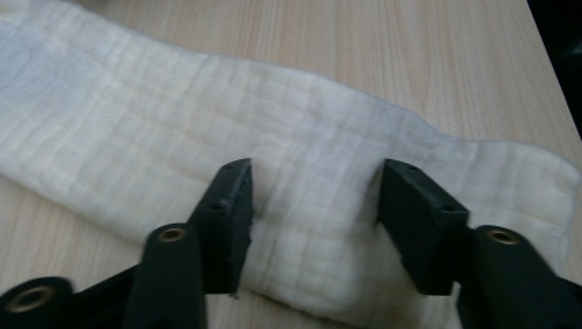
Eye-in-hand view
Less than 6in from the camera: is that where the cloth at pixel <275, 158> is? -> Yes
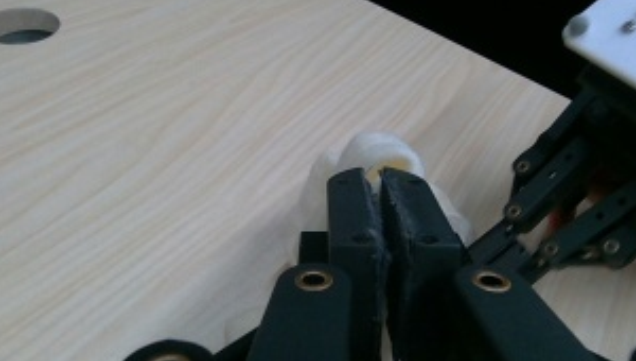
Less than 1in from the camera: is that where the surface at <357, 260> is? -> No
